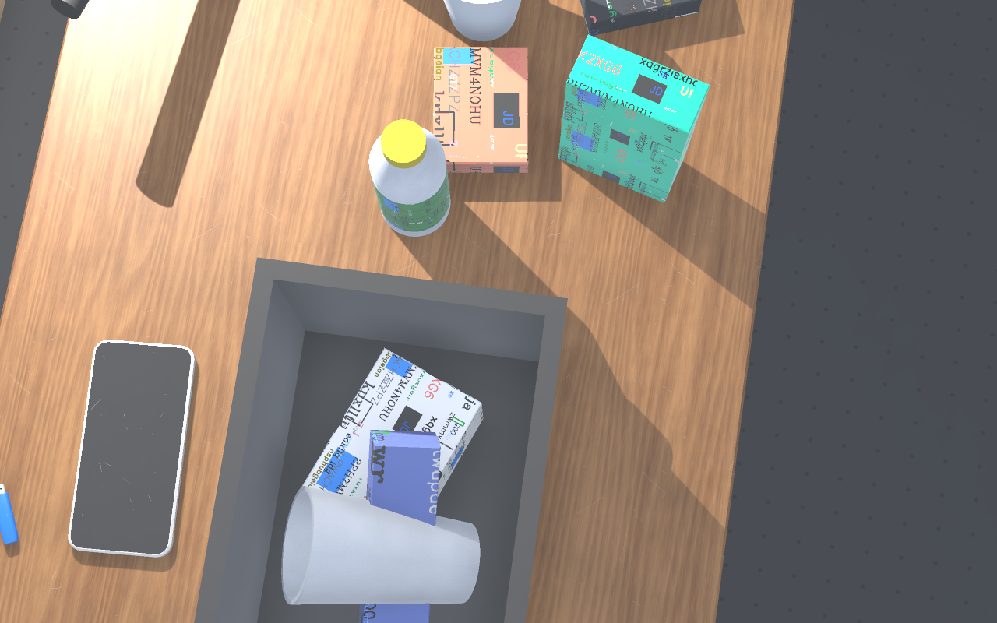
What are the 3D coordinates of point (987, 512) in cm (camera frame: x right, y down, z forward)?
(55.3, 22.8, 184.1)

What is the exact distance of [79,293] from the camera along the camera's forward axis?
1208mm

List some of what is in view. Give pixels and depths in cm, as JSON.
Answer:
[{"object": "box", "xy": [482, 108], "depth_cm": 121.0}, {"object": "phone", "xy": [132, 448], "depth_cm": 117.6}]

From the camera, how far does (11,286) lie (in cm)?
121.0

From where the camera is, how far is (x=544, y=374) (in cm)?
102.2

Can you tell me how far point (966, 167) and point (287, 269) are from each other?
113.2cm

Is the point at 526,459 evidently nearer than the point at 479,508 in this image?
Yes

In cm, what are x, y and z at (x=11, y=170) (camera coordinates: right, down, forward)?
(-57.8, -16.7, 192.9)

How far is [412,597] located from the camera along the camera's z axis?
1042 mm

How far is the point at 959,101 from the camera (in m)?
1.942

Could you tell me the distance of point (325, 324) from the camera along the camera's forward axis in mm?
1163

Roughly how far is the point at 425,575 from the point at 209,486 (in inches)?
8.72

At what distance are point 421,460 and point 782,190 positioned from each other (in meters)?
0.990

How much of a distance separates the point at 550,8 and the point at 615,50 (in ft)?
0.651

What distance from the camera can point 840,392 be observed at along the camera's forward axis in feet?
6.134

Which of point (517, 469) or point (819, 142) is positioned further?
point (819, 142)

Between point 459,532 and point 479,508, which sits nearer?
point 459,532

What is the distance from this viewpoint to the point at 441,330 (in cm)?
112.7
